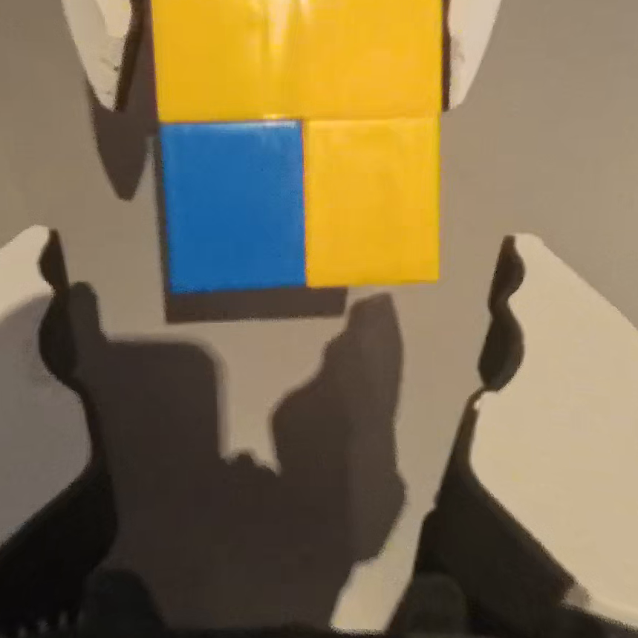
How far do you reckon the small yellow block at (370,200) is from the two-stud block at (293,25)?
4.1 centimetres

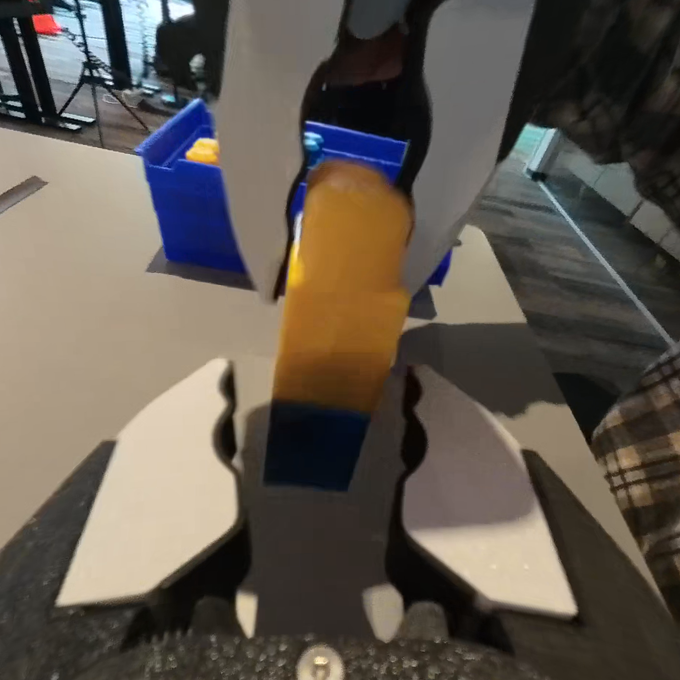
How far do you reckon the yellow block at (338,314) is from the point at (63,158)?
64.2 centimetres

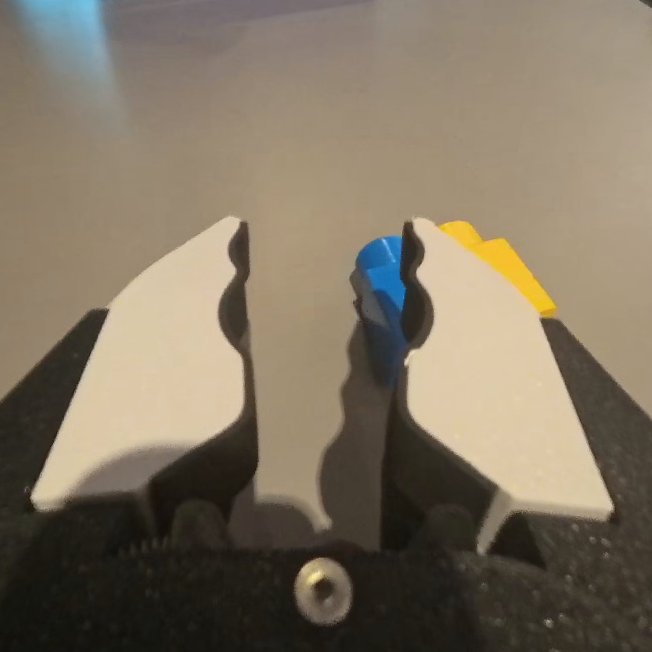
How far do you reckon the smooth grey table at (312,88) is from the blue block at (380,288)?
20.5 centimetres

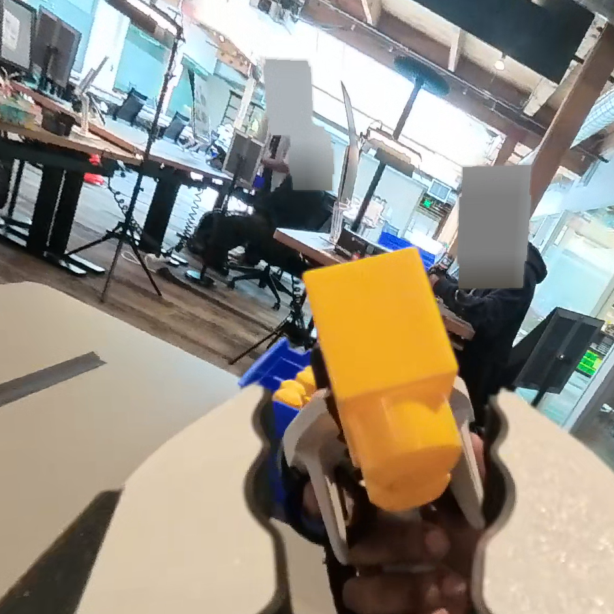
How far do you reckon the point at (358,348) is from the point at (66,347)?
59.2 centimetres

